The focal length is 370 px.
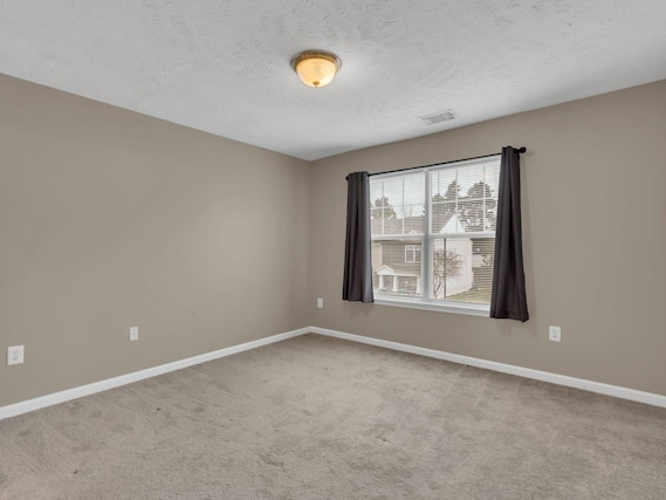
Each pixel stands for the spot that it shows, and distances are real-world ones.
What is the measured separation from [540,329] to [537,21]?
242 centimetres

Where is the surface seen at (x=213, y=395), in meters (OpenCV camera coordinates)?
(-0.96, 1.17, 2.93)

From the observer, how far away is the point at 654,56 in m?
2.39

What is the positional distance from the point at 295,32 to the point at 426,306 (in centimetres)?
293

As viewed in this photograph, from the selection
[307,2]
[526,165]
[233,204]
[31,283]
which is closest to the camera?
[307,2]

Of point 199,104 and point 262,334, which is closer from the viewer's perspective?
point 199,104

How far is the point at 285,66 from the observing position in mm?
2499

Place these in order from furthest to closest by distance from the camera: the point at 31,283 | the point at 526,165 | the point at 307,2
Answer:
the point at 526,165 → the point at 31,283 → the point at 307,2

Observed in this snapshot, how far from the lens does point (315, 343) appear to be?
176 inches

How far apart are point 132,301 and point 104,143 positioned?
1.39m

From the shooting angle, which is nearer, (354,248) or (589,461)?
(589,461)

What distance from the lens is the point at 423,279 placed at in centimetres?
408

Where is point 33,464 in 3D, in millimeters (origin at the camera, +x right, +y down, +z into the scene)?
(-1653, 1181, 1992)

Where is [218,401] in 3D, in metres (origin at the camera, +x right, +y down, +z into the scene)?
(-0.89, 1.17, 2.81)

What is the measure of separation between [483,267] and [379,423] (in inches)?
76.5

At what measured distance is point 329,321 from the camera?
16.0 ft

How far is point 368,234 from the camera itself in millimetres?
4419

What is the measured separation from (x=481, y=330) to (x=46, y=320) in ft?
12.3

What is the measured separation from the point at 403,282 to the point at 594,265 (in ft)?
6.11

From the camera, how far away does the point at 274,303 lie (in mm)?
4612

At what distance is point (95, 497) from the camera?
5.68 ft

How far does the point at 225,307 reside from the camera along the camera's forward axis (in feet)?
13.2

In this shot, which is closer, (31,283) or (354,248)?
(31,283)
